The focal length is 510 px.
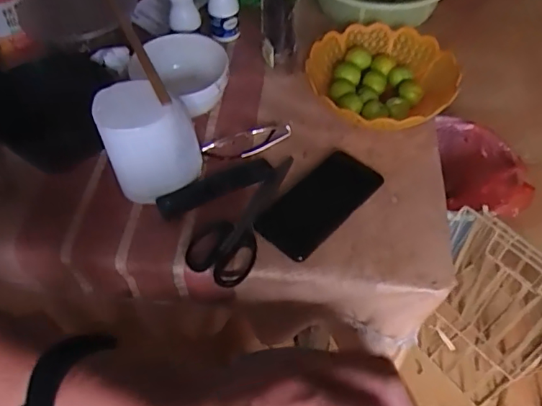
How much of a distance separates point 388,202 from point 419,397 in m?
0.453

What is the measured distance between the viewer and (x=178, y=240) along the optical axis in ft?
1.930

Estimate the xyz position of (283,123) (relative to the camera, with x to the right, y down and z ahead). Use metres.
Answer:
(0.017, -0.107, 0.678)

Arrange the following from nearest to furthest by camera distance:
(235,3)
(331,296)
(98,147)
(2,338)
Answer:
(2,338), (331,296), (98,147), (235,3)

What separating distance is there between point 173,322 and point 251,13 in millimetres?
518

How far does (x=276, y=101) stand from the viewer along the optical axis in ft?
2.384

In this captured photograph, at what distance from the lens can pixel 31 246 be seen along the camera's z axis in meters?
0.595

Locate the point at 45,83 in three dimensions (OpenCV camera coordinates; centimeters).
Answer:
(-30.3, -16.1, 66.8)

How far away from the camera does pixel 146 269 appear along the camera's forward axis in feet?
1.895

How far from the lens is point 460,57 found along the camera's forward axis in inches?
54.31

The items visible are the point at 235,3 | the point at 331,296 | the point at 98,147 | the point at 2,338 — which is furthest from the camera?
the point at 235,3

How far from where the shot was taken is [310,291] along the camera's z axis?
1.880ft

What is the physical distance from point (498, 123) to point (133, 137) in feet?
3.439

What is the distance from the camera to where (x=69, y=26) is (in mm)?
710

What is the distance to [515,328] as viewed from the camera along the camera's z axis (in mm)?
905

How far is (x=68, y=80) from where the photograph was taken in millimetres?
664

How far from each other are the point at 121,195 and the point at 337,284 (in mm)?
282

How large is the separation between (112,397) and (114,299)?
1.191 feet

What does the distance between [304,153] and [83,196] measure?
285mm

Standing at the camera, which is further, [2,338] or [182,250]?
[182,250]

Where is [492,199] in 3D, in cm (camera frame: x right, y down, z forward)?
(37.8, -0.7, 88.4)

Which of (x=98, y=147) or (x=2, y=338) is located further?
(x=98, y=147)

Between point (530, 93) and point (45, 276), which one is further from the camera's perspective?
point (530, 93)
